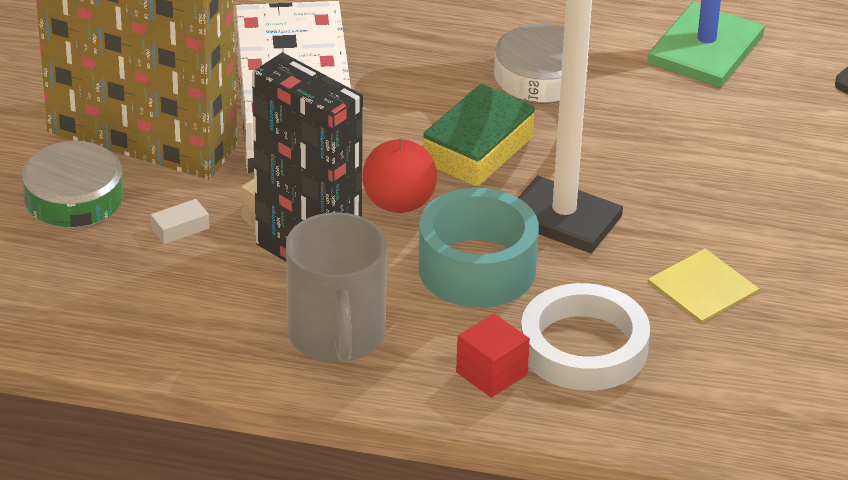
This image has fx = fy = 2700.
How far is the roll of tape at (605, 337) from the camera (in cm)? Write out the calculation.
True span ≈ 9.8 cm
Edges: (527, 337), (649, 337)
Apparent span = 649 - 527 = 122 px
Depth = focal length × true span / apparent span = 2700 × 9.8 / 122 = 216.9 cm
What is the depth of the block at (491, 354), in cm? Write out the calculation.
True span ≈ 6.1 cm
Edges: (462, 333), (522, 376)
Apparent span = √((522 - 462)² + (376 - 333)²) = 74 px
Depth = focal length × true span / apparent span = 2700 × 6.1 / 74 = 222.6 cm
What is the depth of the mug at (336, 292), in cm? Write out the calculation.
True span ≈ 12.0 cm
Edges: (336, 213), (336, 361)
Apparent span = 361 - 213 = 148 px
Depth = focal length × true span / apparent span = 2700 × 12.0 / 148 = 218.9 cm
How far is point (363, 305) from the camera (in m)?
2.15
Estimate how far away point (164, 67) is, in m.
2.29
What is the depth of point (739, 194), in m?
2.35
